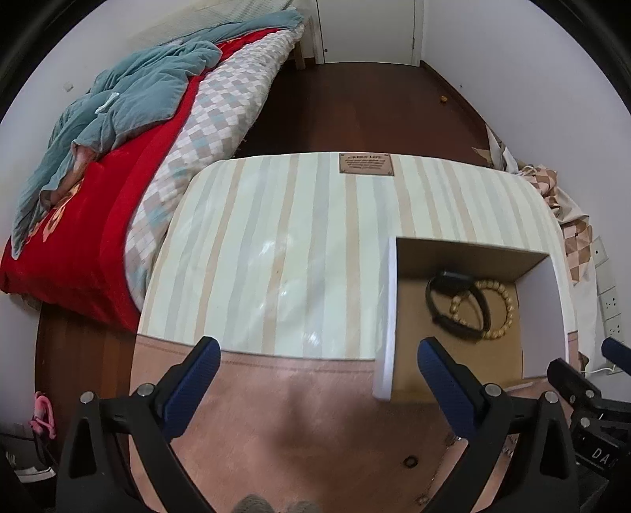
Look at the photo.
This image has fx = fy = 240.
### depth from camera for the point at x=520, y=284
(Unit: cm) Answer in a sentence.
From the viewpoint of this photo, the point at x=520, y=284 is 20.3 centimeters away.

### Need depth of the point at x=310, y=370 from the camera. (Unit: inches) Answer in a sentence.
The distance from the camera to the point at x=310, y=370 is 8.3 inches.

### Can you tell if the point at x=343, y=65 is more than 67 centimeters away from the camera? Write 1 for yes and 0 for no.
1

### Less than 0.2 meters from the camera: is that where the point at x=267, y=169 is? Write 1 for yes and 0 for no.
0

